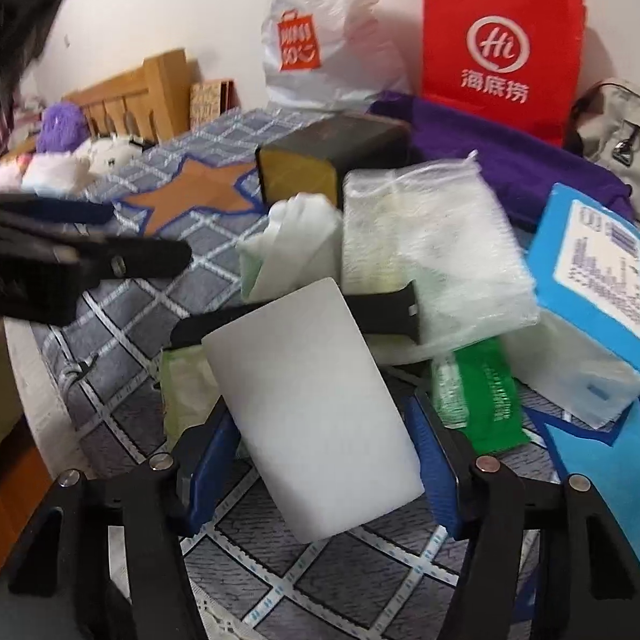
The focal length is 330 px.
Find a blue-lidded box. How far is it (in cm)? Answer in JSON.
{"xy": [598, 265], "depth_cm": 13.6}
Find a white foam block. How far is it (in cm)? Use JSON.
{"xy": [318, 410], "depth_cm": 9.9}
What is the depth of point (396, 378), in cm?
16.3
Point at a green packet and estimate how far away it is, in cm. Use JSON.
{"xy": [480, 400], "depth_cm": 12.5}
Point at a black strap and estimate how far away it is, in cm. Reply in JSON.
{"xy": [394, 314], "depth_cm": 14.2}
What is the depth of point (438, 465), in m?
0.079
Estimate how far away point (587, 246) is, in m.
0.146
